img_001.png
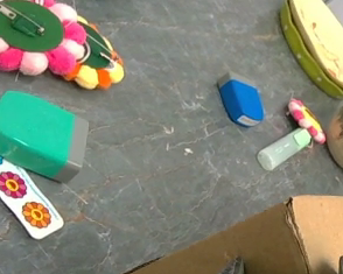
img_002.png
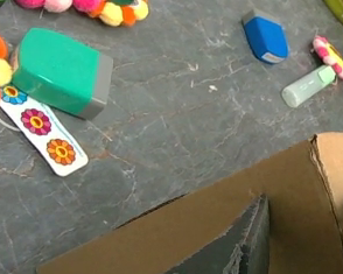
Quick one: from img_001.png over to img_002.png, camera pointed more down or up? Down.
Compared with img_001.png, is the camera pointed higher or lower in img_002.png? Lower.
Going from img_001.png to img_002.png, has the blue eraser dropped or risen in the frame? Risen.
